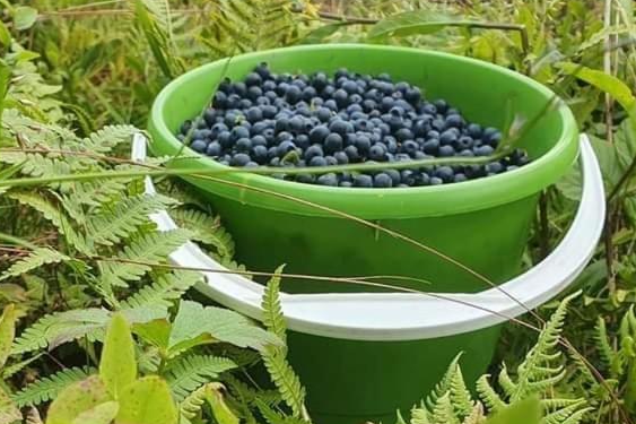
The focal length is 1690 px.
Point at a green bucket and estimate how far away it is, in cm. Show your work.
Pixel: (380, 232)
Edges: (153, 147), (595, 239)
Size in pixels = √((595 − 153)² + (239 − 147)²) = 451 px
Actual size ≈ 22.8 cm
Distance from the camera = focal length × actual size ÷ size in pixels = 1690 × 22.8 ÷ 451 = 85.4 cm
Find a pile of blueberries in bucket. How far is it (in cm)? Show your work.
Pixel: (345, 129)
Edges: (184, 122), (525, 156)
Size in pixels = √((525 − 184)² + (156 − 122)²) = 343 px
Actual size ≈ 19.5 cm
Distance from the camera = focal length × actual size ÷ size in pixels = 1690 × 19.5 ÷ 343 = 96.1 cm
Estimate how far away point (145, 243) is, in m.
0.762
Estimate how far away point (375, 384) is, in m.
0.850
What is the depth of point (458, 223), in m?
0.840
